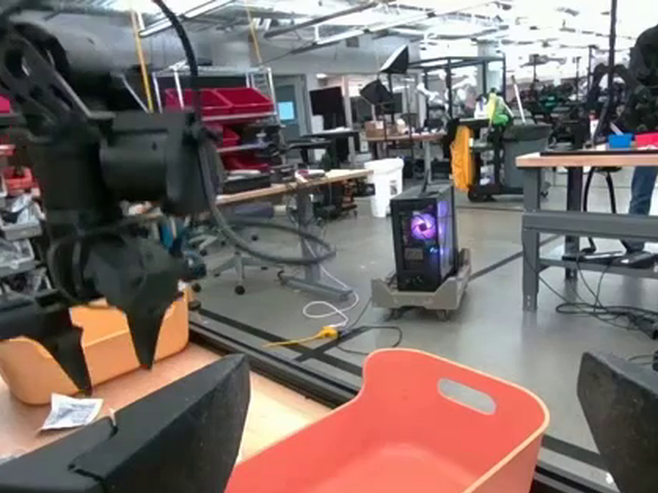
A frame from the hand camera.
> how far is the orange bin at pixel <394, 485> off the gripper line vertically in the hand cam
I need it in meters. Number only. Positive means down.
+0.195
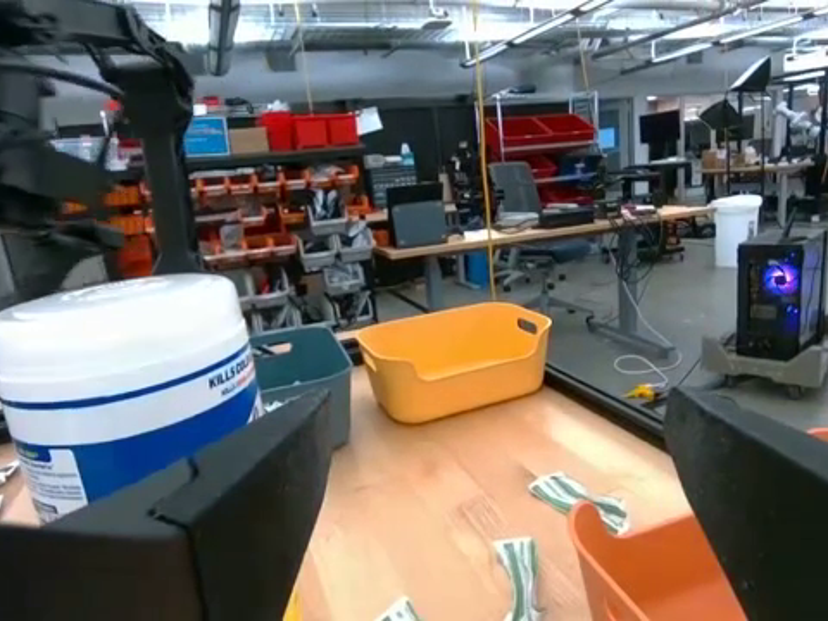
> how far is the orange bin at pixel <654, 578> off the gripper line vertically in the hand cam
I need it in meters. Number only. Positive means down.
+0.190
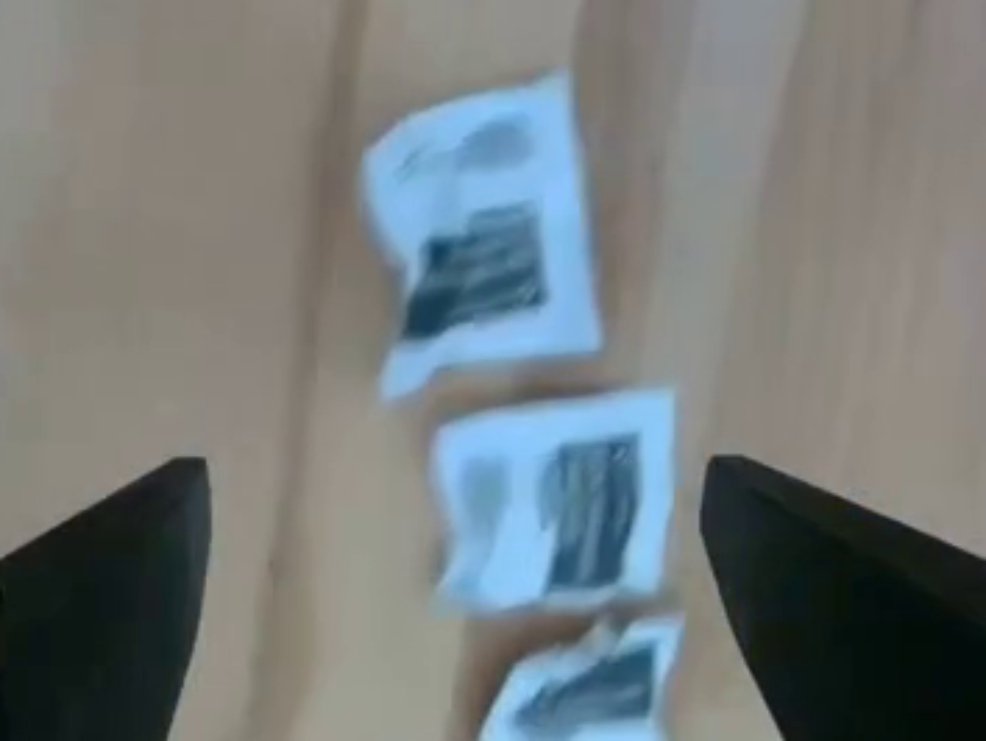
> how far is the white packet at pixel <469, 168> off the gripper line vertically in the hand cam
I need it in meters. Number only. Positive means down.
-0.025
